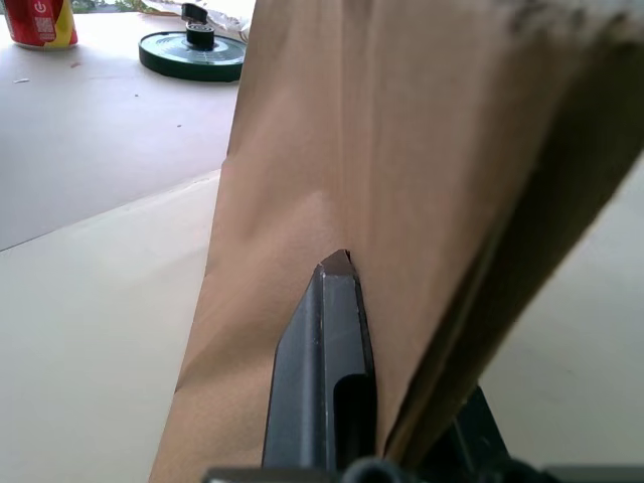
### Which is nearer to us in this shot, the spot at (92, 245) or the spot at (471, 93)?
The spot at (471, 93)

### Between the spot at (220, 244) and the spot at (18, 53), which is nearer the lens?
The spot at (220, 244)

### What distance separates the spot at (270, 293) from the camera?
About 12.6 cm

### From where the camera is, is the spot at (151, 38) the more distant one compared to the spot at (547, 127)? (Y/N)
Y

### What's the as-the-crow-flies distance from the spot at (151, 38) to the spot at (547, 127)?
About 44.7 cm

